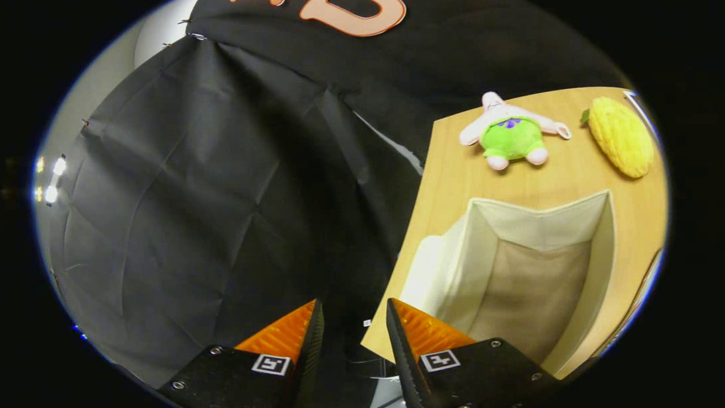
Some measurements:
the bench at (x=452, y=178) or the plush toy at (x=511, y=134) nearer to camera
the plush toy

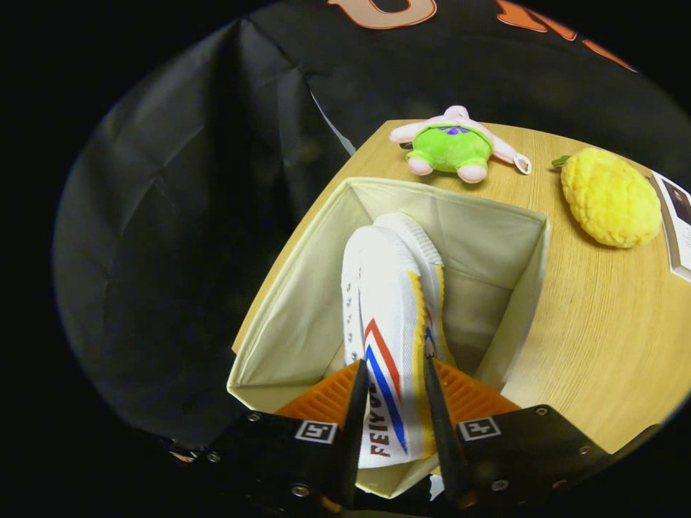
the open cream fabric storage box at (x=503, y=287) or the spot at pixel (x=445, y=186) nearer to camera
the open cream fabric storage box at (x=503, y=287)

